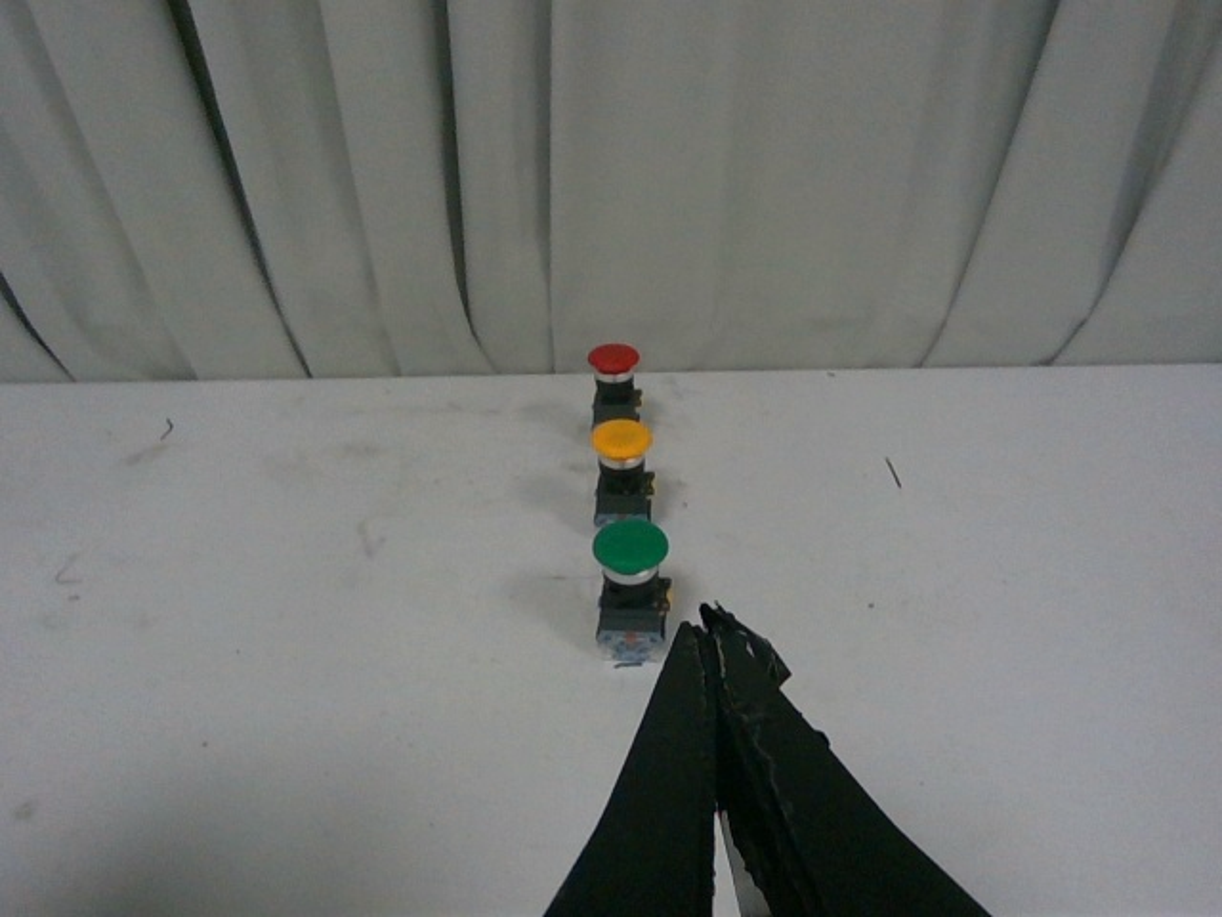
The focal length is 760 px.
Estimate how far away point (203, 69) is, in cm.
53.8
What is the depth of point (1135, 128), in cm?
53.9
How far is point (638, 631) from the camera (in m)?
0.397
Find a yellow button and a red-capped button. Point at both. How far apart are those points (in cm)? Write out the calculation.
Yellow button: pixel (621, 440), depth ≈ 46.0 cm
Red-capped button: pixel (608, 358), depth ≈ 55.6 cm
Gap in the image plane ≈ 6.4 cm
Depth gap = 55.6 − 46.0 = 9.6 cm
Distance = √(gap in the image plane² + depth gap²) = √(6.4² + 9.6²) = 11.5 cm
